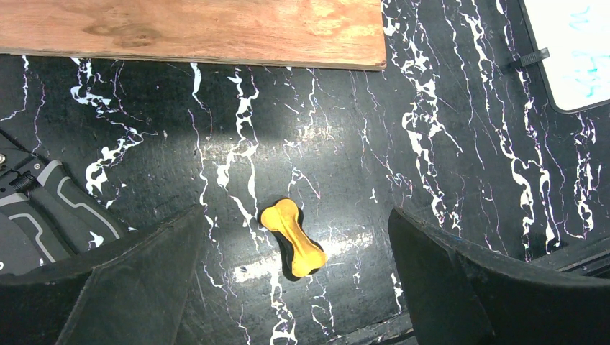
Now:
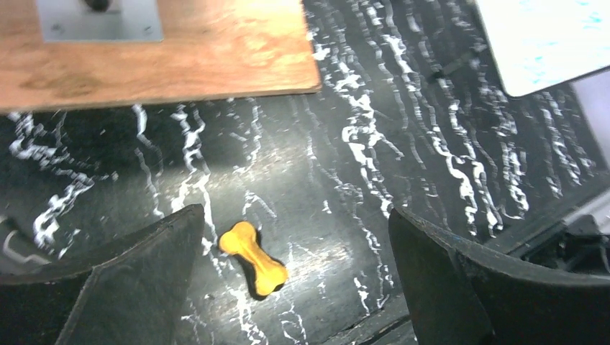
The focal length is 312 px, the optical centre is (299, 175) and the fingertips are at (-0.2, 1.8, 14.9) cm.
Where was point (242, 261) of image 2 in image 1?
[280, 239]
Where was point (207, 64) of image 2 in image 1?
[269, 26]
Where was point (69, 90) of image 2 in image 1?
[129, 39]
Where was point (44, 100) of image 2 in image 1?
[104, 48]
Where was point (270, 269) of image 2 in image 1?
[308, 252]
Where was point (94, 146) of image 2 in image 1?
[147, 101]
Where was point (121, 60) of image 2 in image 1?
[182, 12]
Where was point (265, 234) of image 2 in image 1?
[307, 215]
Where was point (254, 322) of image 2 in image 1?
[284, 301]
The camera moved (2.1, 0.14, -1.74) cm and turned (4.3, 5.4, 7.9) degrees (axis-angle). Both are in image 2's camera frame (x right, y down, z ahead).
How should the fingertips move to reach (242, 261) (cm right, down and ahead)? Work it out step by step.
In image 1: (280, 239)
Lens distortion: small
Without the rotation = (280, 239) rotated by (-4.3, -5.4, -7.9) degrees = (261, 269)
Disparity in x = 261 − 242 = 19 px
Pixels from centre = 261 − 299 = -38 px
Depth = (focal length × move right − pixels from centre × move ahead) ÷ disparity = (312 × 2.1 − (-38) × (-1.74)) ÷ 19 = (655.2 − 66.12) ÷ 19 = 589.08 ÷ 19 = 31.0 cm
Right of the camera = (x − centre x) × depth ÷ focal length = (242 − 299) × 31.0 ÷ 312 = -5.7 cm
Down from the camera = (y − centre y) × depth ÷ focal length = (261 − 175) × 31.0 ÷ 312 = 8.5 cm
Offset = (right, down, depth) − fingertips = (-5.7, 8.5, 31.0) − (-0.2, 1.8, 14.9) = (-5.5, 6.7, 16.1) cm
Between the fingers? no
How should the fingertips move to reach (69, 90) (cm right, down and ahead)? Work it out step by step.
In image 1: (129, 39)
Lens distortion: small
Without the rotation = (129, 39) rotated by (-4.3, -5.4, -7.9) degrees = (78, 86)
Disparity in x = 78 − 69 = 9 px, too small to triangulate
Depth ≈ 27.5 cm
Right of the camera ≈ -20.6 cm
Down from the camera ≈ -7.7 cm
Offset = (right, down, depth) − fingertips = (-20.6, -7.7, 27.5) − (-0.2, 1.8, 14.9) = (-20.4, -9.5, 12.6) cm
Between the fingers? no
